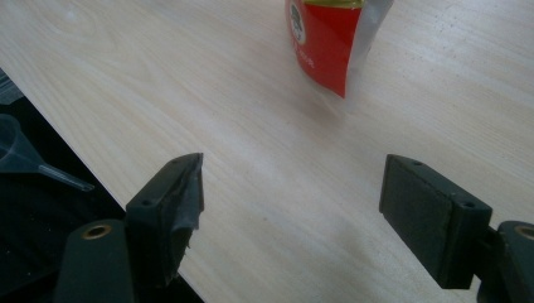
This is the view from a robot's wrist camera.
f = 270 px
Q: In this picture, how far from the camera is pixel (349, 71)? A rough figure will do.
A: About 0.14 meters.
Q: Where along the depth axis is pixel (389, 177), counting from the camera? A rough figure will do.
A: About 0.09 meters.
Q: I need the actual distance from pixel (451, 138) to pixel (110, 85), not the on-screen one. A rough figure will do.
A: About 0.22 meters.
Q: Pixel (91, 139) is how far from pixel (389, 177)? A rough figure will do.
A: About 0.17 meters.
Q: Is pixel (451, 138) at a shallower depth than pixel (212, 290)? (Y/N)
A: N.
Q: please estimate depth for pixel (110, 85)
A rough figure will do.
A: About 0.19 meters.
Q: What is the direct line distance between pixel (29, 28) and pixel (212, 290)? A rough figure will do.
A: About 0.26 meters.
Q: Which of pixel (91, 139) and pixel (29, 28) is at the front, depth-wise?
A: Pixel (91, 139).
